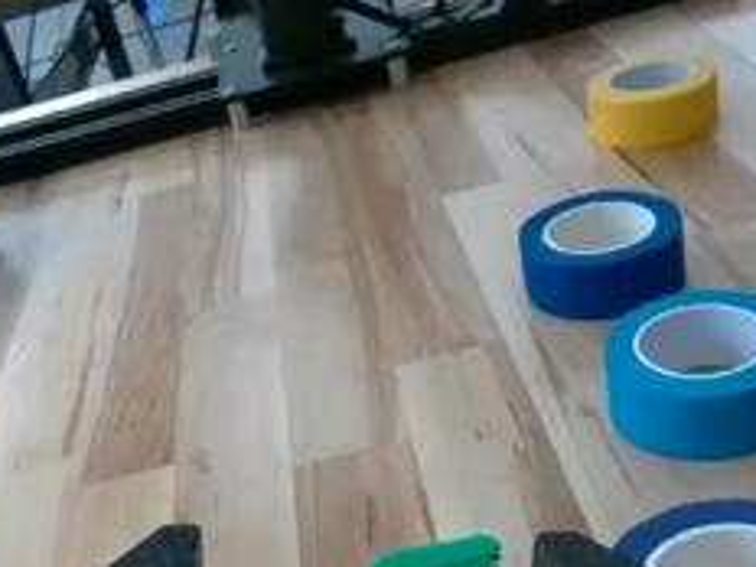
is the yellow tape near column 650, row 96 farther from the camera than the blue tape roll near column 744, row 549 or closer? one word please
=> Farther.
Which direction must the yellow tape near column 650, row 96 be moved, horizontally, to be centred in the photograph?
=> Left.
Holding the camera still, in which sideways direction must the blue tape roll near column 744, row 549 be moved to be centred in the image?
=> Left.
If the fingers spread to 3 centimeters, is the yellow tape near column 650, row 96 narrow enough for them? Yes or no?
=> No.
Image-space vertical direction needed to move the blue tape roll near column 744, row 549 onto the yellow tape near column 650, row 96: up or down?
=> Up.
